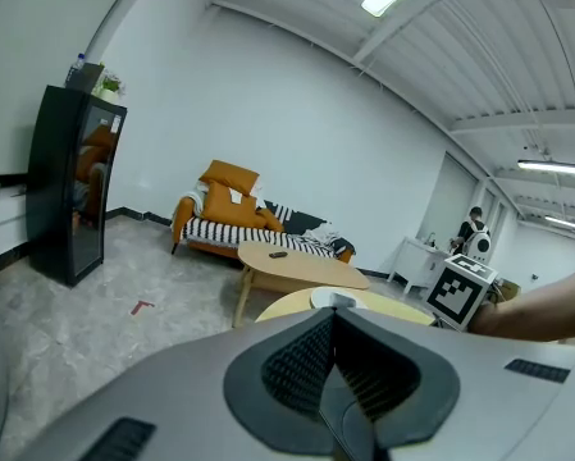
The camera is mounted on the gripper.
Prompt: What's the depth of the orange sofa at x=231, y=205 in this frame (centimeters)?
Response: Maybe 183.9 centimeters.

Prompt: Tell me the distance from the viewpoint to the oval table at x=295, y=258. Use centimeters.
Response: The depth is 143.9 centimeters.

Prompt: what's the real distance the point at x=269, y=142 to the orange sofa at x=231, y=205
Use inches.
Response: approx 35.2 inches

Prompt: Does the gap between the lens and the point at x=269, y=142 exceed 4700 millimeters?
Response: No

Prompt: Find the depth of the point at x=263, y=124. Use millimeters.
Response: 2082 millimeters from the camera.

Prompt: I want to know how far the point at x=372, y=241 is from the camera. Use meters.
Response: It's 2.718 meters away.

